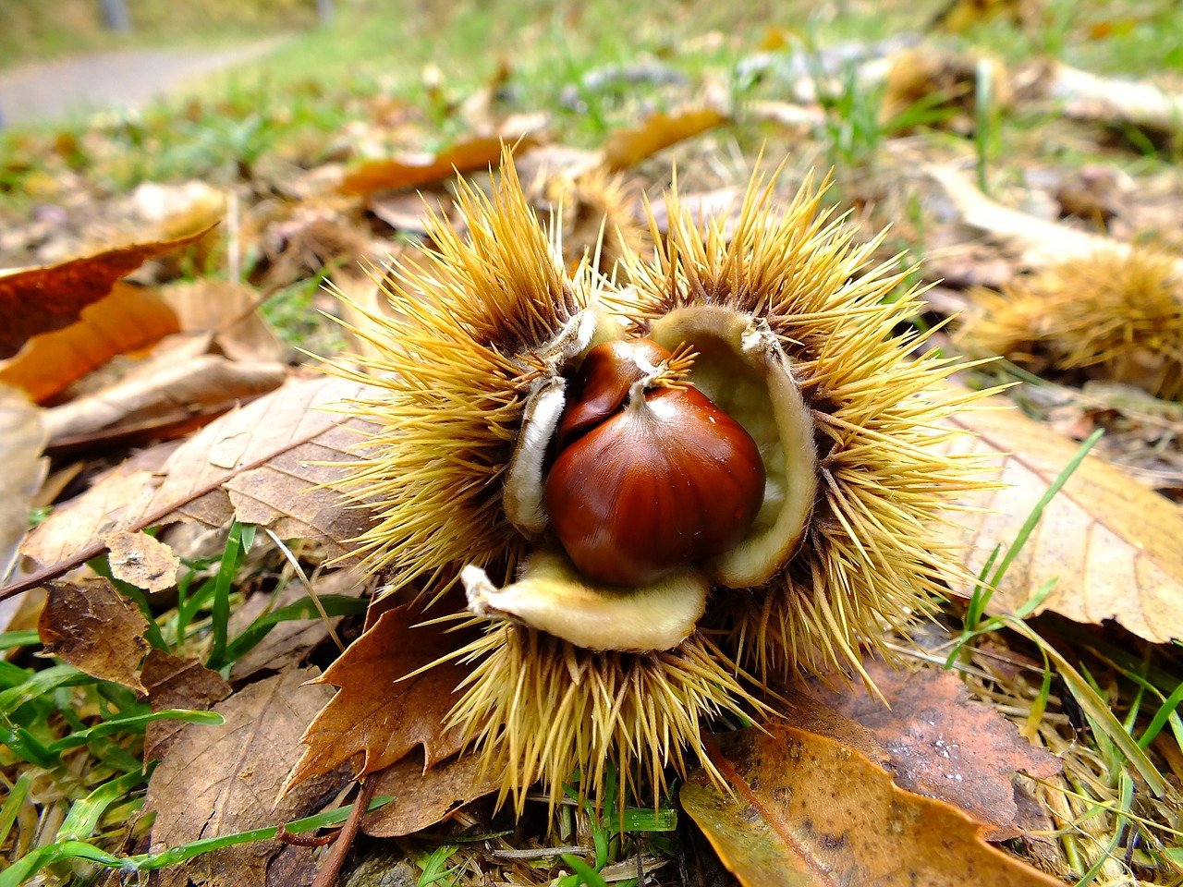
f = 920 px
Tell me the distance from the viewpoint to the brown chestnut located at [646, 469]. Use millimetres. Roughly is fine. Answer in a sentence.
=> The camera sees the brown chestnut located at [646, 469] at a depth of 115 mm.
If I'm looking through this camera, how far away is the green grass blade located at [134, 725] in millimetres? Roughly is fine. Answer in a sentence.
=> Relative to the camera, the green grass blade located at [134, 725] sits at a depth of 128 mm.
Can you tell how far the surface at [581, 313] is from the camera in millimetres? Roughly is fine. Answer in a sentence.
=> In this image, the depth of the surface at [581, 313] is roughly 130 mm.
